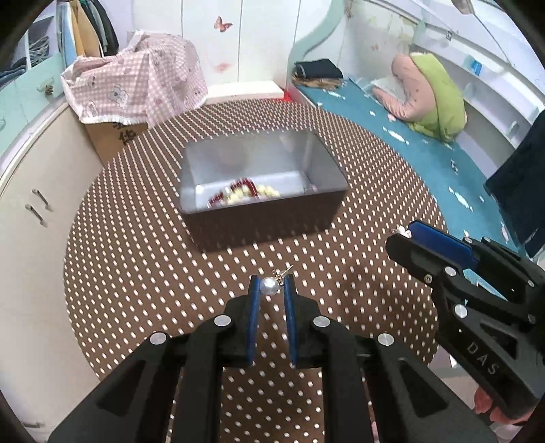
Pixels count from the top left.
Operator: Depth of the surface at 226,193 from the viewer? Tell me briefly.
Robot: The camera is 23.2 centimetres from the surface at 226,193.
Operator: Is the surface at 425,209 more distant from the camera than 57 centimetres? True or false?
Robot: false
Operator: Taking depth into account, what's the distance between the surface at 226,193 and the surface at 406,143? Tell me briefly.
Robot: About 112.0 centimetres apart.
